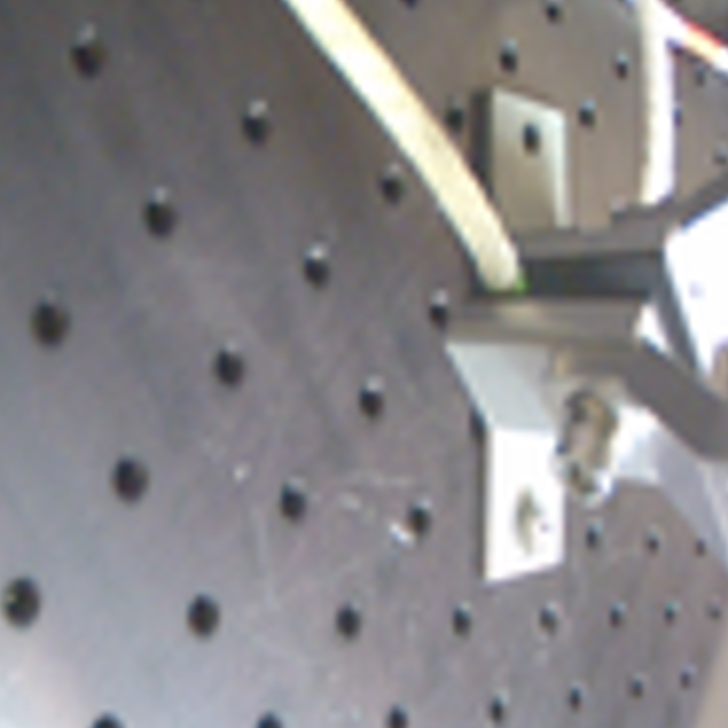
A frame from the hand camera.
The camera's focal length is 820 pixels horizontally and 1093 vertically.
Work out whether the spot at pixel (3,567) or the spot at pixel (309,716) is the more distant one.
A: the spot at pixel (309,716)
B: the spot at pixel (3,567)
A: the spot at pixel (309,716)

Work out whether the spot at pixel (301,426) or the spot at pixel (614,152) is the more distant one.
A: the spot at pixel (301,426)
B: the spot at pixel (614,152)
B: the spot at pixel (614,152)

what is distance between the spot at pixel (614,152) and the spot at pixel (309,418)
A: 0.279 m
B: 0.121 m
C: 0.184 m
B: 0.121 m

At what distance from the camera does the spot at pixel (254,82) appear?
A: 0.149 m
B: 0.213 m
A: 0.149 m

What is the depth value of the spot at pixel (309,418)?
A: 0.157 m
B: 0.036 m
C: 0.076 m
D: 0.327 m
A: 0.157 m

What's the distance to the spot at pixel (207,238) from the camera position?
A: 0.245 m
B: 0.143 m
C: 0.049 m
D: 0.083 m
B: 0.143 m

